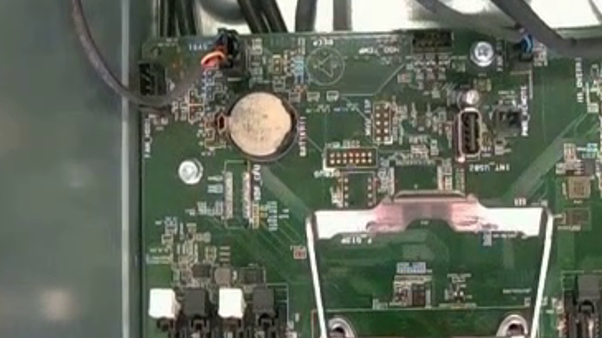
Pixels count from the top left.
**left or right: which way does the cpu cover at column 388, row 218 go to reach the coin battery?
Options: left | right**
left

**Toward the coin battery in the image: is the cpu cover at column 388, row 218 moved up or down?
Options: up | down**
up

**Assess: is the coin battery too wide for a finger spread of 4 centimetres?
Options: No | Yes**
No

